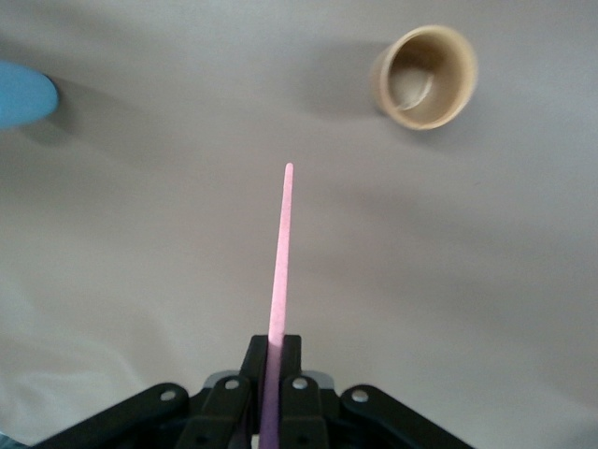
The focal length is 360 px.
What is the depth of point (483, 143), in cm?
44.4
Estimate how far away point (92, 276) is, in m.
0.560
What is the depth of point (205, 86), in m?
0.445
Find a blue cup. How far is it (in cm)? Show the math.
Location: (28, 93)
Opposite edges: (29, 68), (29, 122)
Span in pixels = 122 − 68 = 54 px
True span ≈ 6.6 cm
Distance from the camera = focal length × true span / span in pixels = 360 × 6.6 / 54 = 44.0 cm
